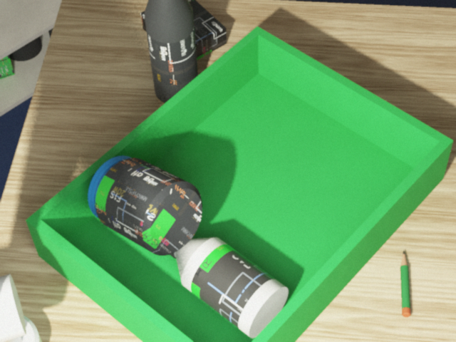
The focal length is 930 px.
The distance from the camera to the jar at x=145, y=204 comes out to 38.1 in.
The scene depth at the bottle at x=230, y=283 is 38.7 in.
Measured in 3D, the distance from the bottle at x=230, y=283 to the jar at x=145, y=204 is 4.9 in.
From where the picture was taken, the pen at x=405, y=287 is about 40.9 in away.
The picture puts the surface at x=23, y=307 at a depth of 41.3 in.
When the surface at x=439, y=3 and the surface at x=106, y=163 are compared by camera distance, the farther is the surface at x=439, y=3.
The surface at x=214, y=309 lies at roughly 39.7 in from the camera.
